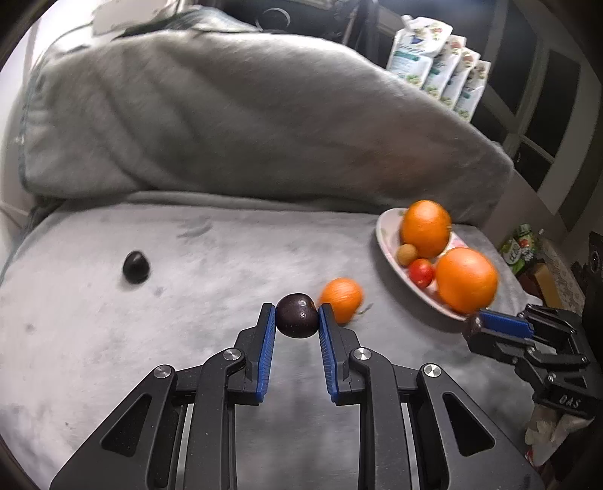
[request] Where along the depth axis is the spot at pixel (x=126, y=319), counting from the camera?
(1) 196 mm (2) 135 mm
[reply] 2
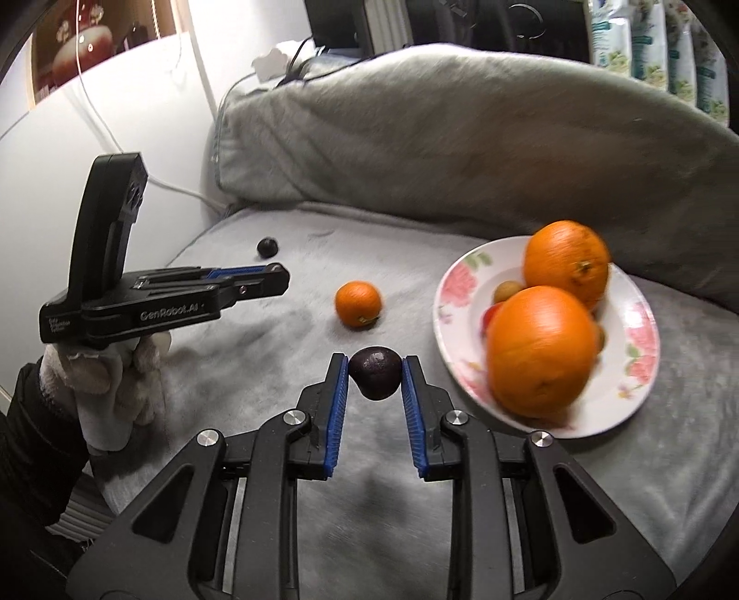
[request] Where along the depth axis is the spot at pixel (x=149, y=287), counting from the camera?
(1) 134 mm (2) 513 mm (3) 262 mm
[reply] 1
